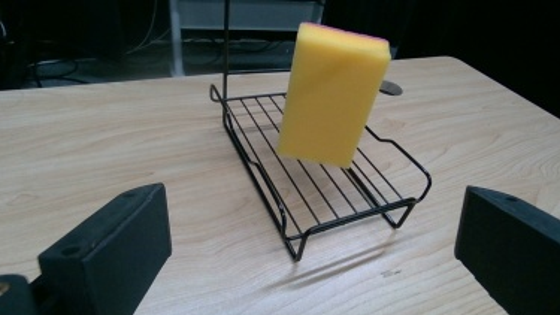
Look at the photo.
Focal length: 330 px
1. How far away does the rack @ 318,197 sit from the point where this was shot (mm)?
It's roughly 318 millimetres from the lens.
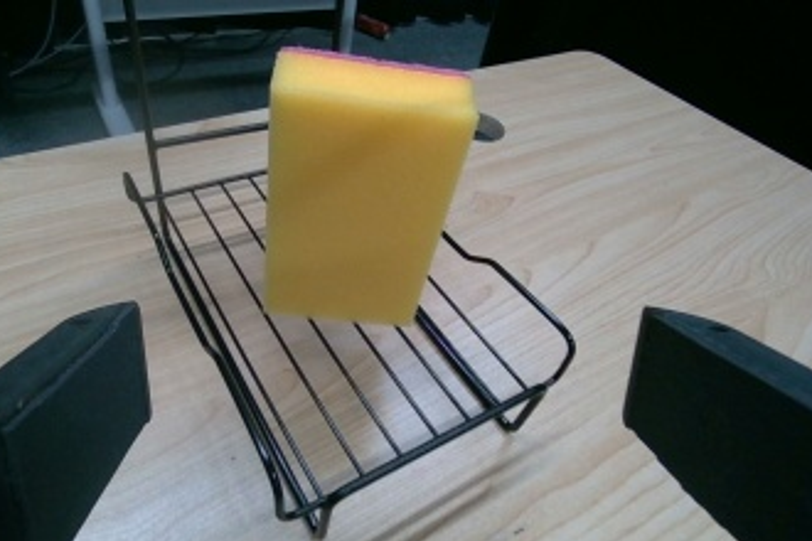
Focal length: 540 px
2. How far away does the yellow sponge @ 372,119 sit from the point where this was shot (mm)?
It's roughly 176 millimetres from the lens.
